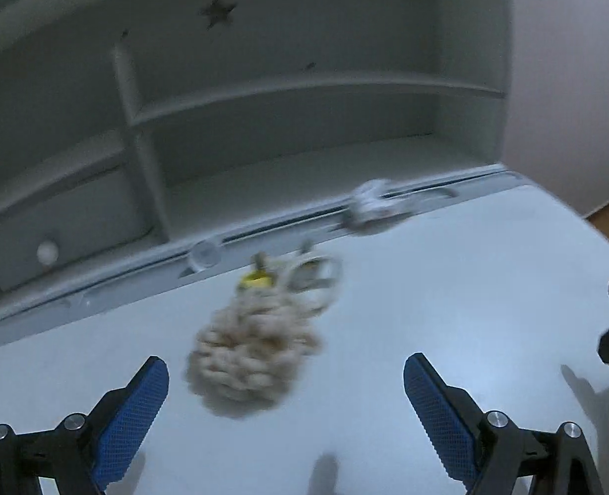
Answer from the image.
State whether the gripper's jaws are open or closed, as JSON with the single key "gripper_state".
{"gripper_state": "open"}
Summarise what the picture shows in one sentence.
A two-fingered gripper with blue pads is held over a white surface where a fluffy beige object with a pale ring and a bit of yellow lies in front of some shelving, with a small crumpled whitish item nearby.
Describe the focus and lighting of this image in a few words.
Soft, slightly blurry, dim and bluish
Is the surface at (272, 255) located more distant from the camera compared to the tabletop @ (431, 324)?
Yes
